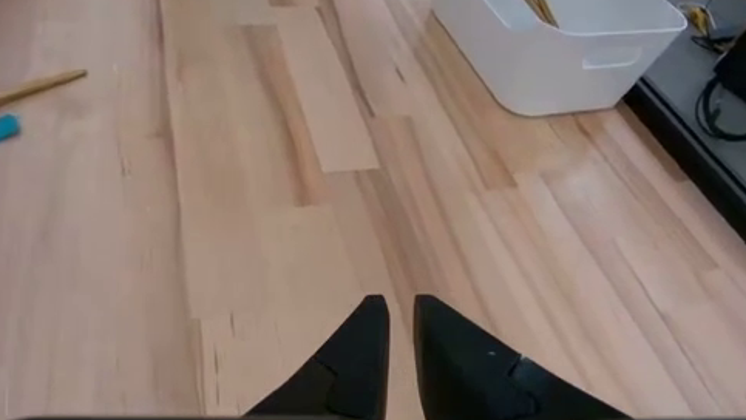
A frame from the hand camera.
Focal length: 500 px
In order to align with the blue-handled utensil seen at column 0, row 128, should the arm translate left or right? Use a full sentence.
To grasp the blue-handled utensil seen at column 0, row 128, the jaws have to slide left.
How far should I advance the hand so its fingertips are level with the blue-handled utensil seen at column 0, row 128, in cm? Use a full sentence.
Moving straight along its axis, the tool tip reaches the level of the blue-handled utensil seen at column 0, row 128 after 21.9 cm.
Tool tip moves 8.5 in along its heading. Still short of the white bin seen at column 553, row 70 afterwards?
Yes
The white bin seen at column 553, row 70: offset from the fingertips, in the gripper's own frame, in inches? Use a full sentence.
The hand-frame displacement from the fingertips to the white bin seen at column 553, row 70 is 5.2 in to the right, 1.4 in up and 11.4 in forward.
